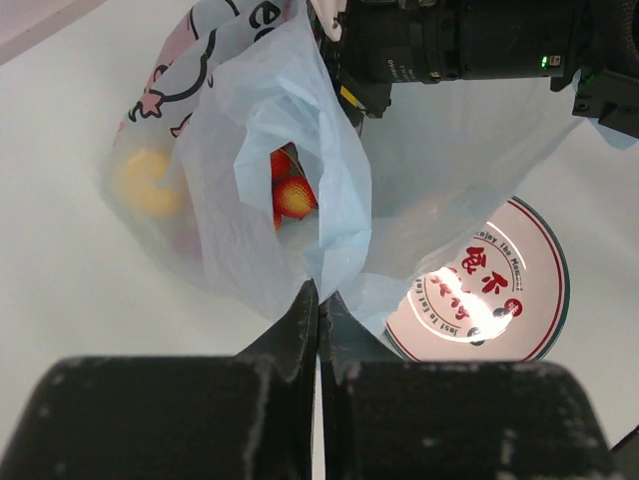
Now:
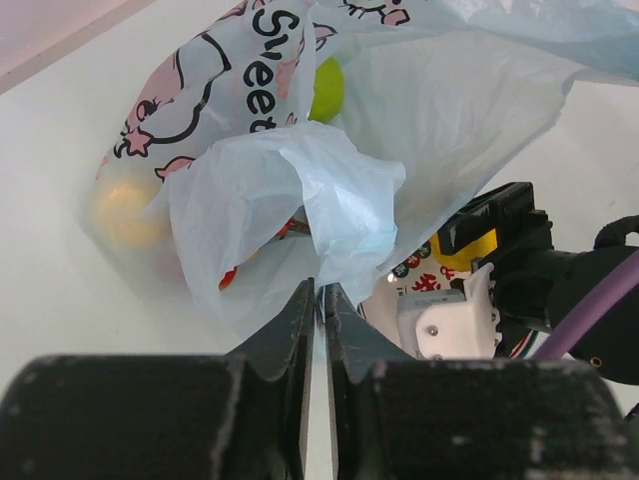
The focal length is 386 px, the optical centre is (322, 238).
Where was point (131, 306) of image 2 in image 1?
[148, 276]
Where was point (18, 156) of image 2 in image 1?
[36, 116]
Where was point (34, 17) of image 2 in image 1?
out of view
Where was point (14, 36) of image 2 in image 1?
out of view
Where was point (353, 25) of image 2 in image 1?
out of view
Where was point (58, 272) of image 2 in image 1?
[76, 238]
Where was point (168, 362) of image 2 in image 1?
on the gripper
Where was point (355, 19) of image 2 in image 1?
out of view
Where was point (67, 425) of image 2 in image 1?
on the gripper
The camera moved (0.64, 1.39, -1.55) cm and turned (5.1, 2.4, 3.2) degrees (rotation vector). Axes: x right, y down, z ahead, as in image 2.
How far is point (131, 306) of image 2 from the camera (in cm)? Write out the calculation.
In image 1: (148, 276)
Lens distortion: small
Without the rotation = (148, 276) rotated by (-5.1, -2.4, -3.2) degrees = (129, 323)
Disparity in y = 323 - 306 = 17 px
Pixels from centre = 323 - 238 = 85 px
Depth = (focal length × move down - pixels from centre × move ahead) / disparity = (386 × 1.39 - 85 × (-1.55)) / 17 = (536.54 - (-131.75)) / 17 = 668.29 / 17 = 39.3 cm
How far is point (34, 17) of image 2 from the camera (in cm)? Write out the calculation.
In image 1: out of view, so can't triangulate
Depth ≈ 40.4 cm
